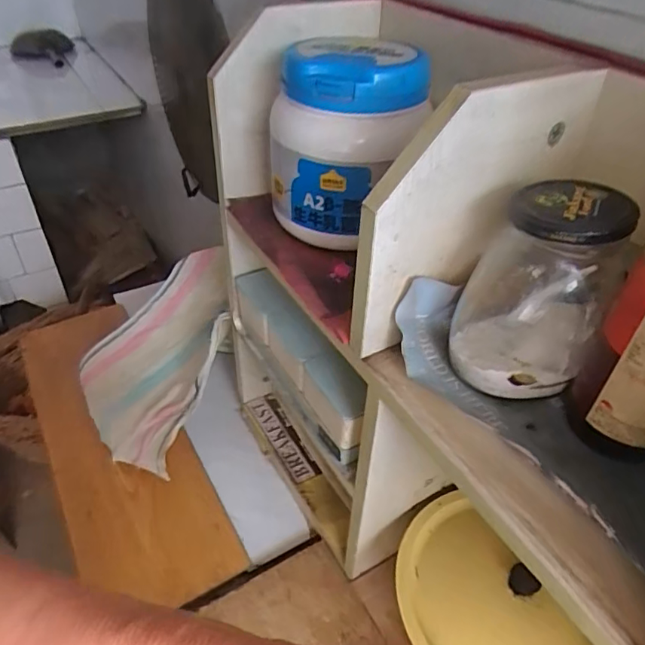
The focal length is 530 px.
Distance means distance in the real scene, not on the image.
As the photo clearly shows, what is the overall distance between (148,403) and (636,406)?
594 millimetres

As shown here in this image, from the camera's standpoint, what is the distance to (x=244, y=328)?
2.118 ft

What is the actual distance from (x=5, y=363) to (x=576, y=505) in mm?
1530

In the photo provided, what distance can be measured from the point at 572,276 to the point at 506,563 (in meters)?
0.281

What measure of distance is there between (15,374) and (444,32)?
1420 millimetres

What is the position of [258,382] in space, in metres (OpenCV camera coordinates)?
(-0.091, 0.086, 0.759)

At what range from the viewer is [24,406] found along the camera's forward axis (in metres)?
1.445

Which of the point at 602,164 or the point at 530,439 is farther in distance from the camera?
the point at 602,164

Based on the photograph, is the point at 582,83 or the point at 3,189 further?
the point at 3,189

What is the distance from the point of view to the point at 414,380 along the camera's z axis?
0.378 metres

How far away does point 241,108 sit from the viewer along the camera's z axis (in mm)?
510

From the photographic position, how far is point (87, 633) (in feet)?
0.763

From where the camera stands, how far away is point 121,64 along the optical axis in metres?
1.448

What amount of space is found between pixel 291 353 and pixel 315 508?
22.4 centimetres

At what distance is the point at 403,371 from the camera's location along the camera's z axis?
0.385 meters

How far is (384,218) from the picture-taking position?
0.327 meters

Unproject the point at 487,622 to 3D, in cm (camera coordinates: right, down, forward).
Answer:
(14.4, 26.2, 46.3)

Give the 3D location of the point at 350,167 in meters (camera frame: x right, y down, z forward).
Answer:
(0.024, -0.130, 0.443)

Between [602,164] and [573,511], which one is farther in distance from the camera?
[602,164]

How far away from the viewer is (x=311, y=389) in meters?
0.523

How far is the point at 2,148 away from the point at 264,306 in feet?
3.748

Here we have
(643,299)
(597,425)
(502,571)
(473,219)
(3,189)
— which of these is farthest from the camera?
(3,189)

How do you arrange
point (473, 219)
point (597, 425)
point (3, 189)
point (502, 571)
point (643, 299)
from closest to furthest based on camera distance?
point (643, 299), point (597, 425), point (473, 219), point (502, 571), point (3, 189)
